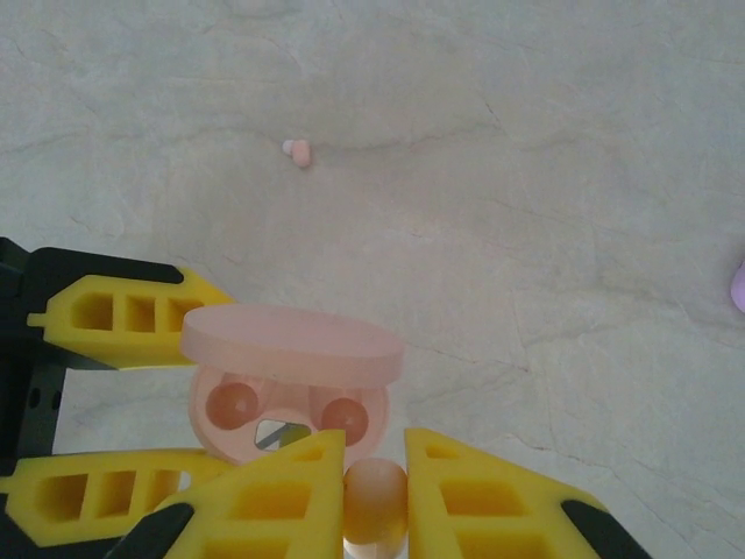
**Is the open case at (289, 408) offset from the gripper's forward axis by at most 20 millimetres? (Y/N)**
N.

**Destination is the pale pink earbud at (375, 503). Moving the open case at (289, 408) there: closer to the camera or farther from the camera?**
Closer.

